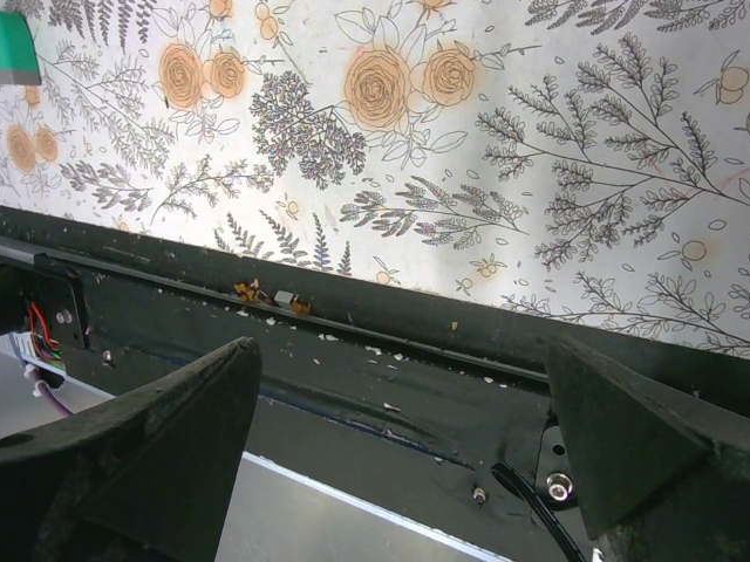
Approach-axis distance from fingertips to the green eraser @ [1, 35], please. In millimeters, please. 298 mm.
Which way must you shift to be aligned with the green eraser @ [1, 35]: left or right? I'm going with left.
